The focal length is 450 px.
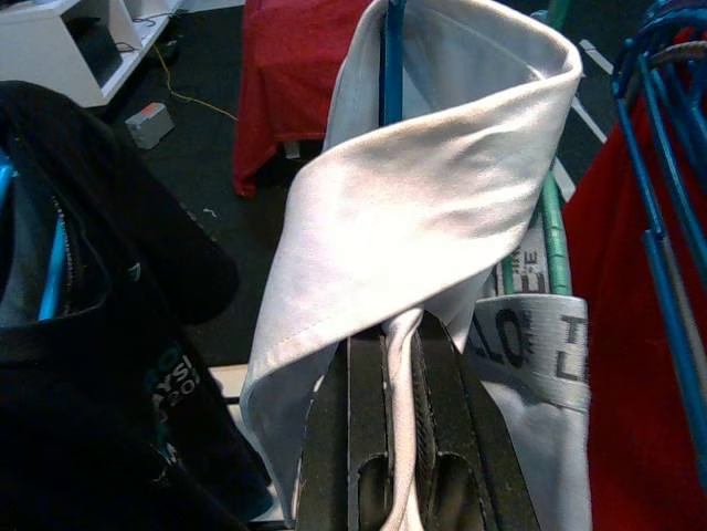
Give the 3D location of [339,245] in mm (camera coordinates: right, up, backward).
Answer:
(-3, 3, -94)

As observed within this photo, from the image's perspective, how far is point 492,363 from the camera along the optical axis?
0.128 meters

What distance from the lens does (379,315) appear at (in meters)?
0.086

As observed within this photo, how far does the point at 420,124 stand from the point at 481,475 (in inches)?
2.58

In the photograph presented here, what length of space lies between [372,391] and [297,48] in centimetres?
120.5

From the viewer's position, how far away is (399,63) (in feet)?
0.484

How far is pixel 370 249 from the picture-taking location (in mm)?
93

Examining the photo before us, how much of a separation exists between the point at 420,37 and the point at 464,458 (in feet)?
0.430

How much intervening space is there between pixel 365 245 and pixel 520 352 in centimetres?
5.4

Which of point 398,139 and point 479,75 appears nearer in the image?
point 398,139

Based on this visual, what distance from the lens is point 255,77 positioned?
1179mm

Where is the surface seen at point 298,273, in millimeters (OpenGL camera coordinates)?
(-12, -3, -97)

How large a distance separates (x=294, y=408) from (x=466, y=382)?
0.155ft

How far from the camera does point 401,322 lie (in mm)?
86

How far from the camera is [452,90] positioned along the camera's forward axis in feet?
0.485

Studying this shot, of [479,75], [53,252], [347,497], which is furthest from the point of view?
[53,252]

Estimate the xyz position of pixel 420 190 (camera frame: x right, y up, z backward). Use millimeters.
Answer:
(14, 15, -95)

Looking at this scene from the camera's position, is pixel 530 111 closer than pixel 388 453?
No

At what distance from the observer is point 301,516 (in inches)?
2.42

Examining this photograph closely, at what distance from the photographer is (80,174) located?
0.318m

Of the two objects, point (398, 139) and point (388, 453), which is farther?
point (398, 139)

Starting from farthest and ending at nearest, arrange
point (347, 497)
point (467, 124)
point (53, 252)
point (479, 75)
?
point (53, 252) → point (479, 75) → point (467, 124) → point (347, 497)

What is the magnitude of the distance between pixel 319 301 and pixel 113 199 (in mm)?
332
